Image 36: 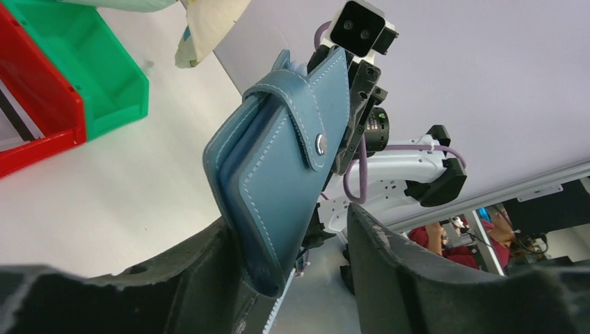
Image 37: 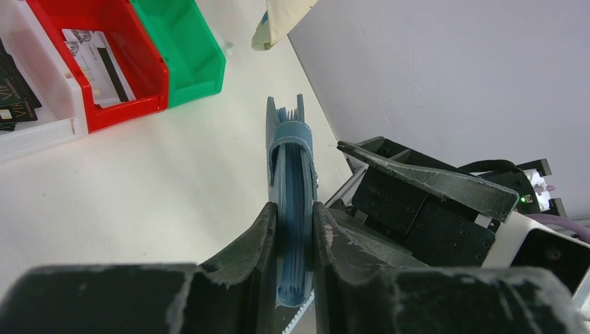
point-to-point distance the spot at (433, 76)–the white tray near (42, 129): 78.9 centimeters.
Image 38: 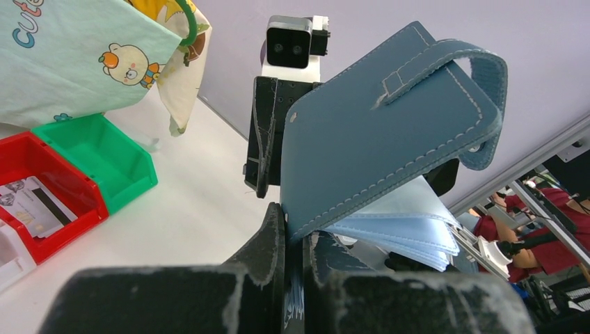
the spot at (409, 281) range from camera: 3.3 centimeters.
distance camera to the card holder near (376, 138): 10.6 centimeters.
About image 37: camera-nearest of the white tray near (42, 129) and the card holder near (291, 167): The card holder.
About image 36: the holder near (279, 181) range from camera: 11.0 centimeters.
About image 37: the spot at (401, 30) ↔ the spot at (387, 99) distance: 17.9 centimeters.
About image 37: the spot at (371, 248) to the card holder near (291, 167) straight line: 8.3 centimeters.
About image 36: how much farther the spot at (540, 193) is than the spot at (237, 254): 80.0 centimeters.
